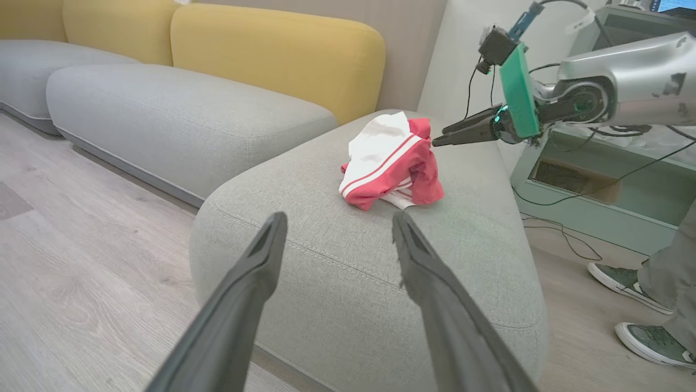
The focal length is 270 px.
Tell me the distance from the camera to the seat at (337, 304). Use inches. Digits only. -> 13.4
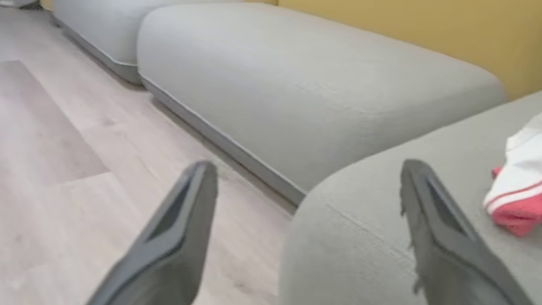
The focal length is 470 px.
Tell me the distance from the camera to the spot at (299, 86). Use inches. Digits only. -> 39.9
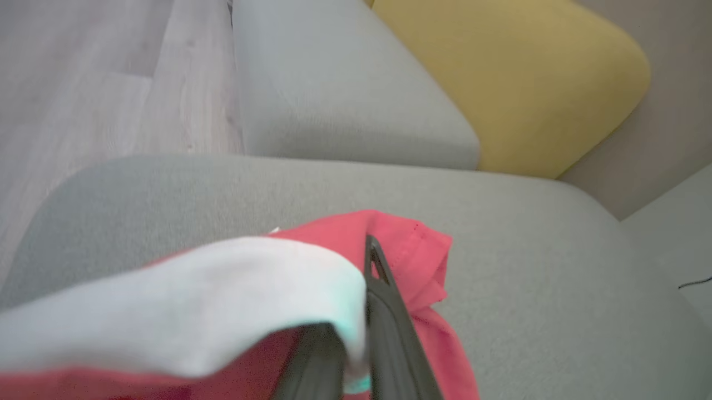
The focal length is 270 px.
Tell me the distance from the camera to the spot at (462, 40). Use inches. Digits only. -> 32.8
